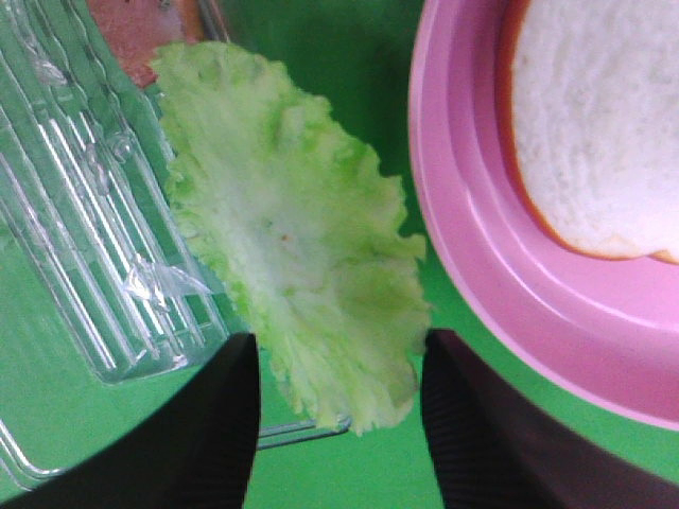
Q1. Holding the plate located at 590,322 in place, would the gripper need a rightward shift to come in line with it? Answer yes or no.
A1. Yes.

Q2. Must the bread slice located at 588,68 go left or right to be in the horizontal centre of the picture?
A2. Left.

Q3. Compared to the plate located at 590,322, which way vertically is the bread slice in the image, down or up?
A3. Up.

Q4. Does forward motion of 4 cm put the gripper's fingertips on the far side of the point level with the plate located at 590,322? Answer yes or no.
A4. No.

